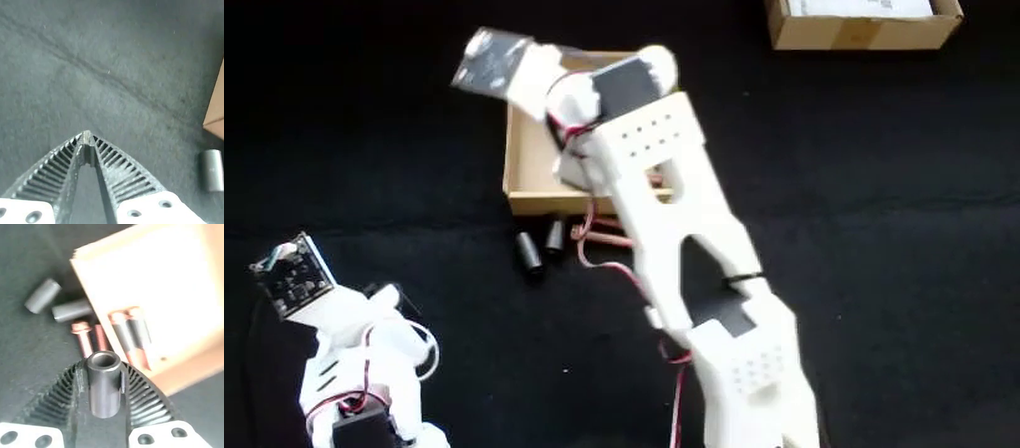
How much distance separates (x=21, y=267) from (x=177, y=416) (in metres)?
0.195

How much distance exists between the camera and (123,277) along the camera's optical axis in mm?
232

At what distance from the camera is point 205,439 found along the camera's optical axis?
31.3cm

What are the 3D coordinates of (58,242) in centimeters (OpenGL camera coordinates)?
(-5.3, 9.4, -21.2)

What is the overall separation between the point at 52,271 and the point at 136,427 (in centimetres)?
18.2

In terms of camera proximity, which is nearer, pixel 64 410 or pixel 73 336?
pixel 64 410

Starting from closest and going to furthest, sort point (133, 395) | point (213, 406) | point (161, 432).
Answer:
point (161, 432) < point (133, 395) < point (213, 406)

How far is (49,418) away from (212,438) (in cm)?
31.0

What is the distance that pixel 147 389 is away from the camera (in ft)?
0.345

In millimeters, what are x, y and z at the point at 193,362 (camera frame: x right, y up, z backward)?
(102, -32, -268)

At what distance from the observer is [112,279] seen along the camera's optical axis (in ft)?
0.755

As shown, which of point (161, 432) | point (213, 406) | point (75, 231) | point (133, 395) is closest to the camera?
point (161, 432)

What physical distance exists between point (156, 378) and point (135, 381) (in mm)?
159

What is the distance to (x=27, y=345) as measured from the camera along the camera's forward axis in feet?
0.741

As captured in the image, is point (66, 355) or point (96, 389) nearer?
point (96, 389)

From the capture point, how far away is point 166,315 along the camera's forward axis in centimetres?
25.5

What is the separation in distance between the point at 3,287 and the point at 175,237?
189 mm

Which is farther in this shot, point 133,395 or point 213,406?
point 213,406

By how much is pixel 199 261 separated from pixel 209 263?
11mm

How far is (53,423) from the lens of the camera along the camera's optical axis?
86mm

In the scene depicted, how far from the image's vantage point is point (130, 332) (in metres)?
0.238

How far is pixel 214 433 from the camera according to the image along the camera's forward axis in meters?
0.315

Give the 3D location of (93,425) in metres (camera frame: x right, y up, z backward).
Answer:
(-0.023, -0.111, -0.264)
